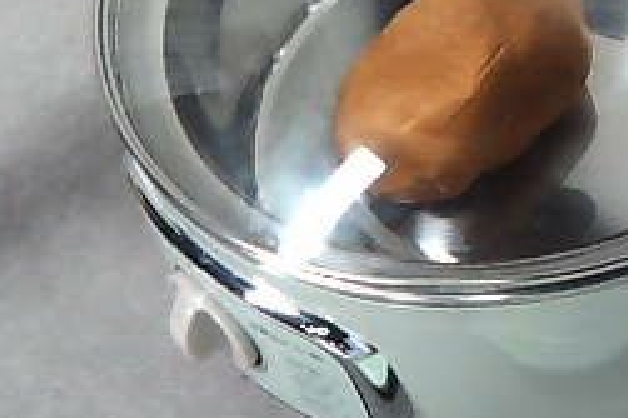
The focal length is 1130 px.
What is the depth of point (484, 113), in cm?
35.2
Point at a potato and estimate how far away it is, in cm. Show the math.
Position in the image: (484, 61)
Endpoints: (404, 7), (522, 153)
Size in pixels = √((522 − 404)² + (153 − 7)²) = 188 px
Actual size ≈ 6.2 cm
Distance from the camera = focal length × actual size ÷ size in pixels = 1130 × 6.2 ÷ 188 = 37.3 cm
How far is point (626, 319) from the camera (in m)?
0.281
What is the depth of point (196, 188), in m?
0.330
